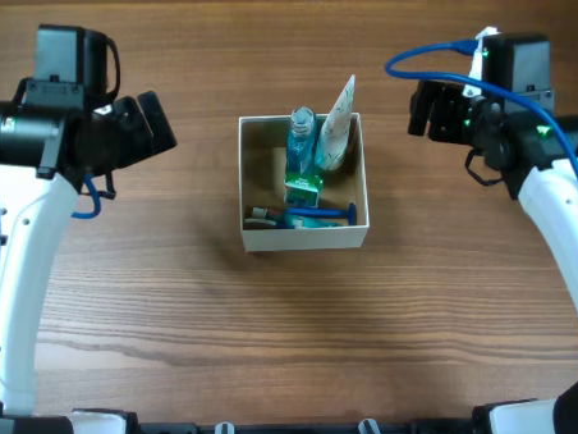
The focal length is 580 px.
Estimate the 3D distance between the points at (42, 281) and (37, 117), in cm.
12.6
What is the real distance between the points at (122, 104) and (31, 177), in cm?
21.1
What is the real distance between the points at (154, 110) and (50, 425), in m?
0.35
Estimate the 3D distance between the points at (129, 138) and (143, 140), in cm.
1.5
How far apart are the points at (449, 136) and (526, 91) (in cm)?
14.3
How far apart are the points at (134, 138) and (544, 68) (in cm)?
41.7
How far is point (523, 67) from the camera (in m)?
0.55
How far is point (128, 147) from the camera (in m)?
0.63
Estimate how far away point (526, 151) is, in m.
0.51
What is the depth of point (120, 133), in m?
0.61
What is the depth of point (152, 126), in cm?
64.5
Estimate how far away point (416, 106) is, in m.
0.70
